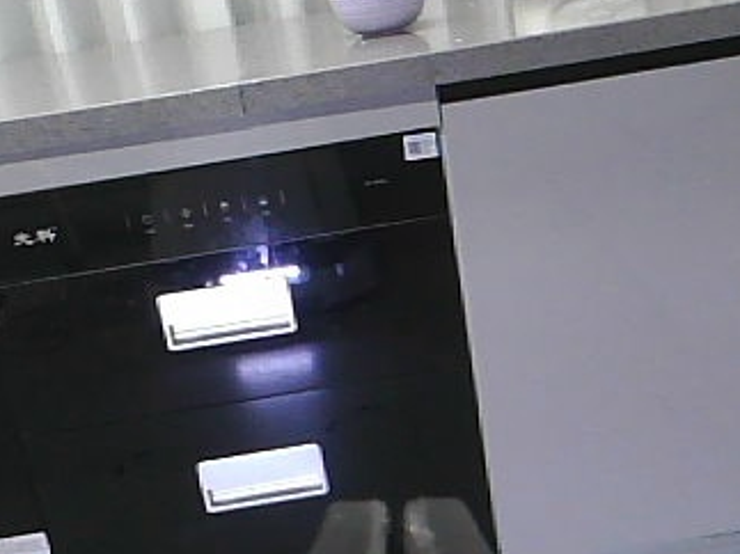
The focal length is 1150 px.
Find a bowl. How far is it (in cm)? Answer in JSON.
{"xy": [386, 5], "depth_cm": 147.4}
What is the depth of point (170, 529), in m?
1.551
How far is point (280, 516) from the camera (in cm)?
155.5
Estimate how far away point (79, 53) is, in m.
1.848
